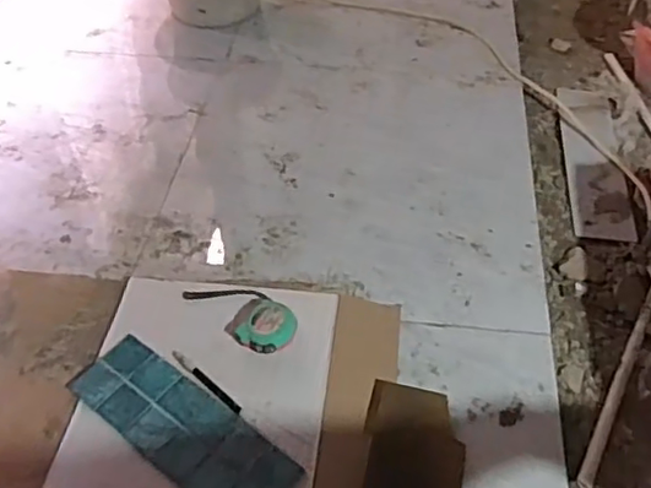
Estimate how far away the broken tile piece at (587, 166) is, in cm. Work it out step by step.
Opposite edges: (579, 90), (607, 240)
Actual span across the line of sight: about 27.6 cm
Span in the image = sqrt((607 - 579)^2 + (240 - 90)^2) = 153 px
Focal length: about 700 px
Depth = focal length * actual span / span in the image = 700 * 27.6 / 153 = 126.3 cm
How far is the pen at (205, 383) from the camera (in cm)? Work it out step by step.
Opposite edges: (173, 351), (241, 412)
Actual span across the line of sight: about 11.3 cm
Span in the image = sqrt((241 - 173)^2 + (412 - 351)^2) = 91 px
Depth = focal length * actual span / span in the image = 700 * 11.3 / 91 = 86.9 cm
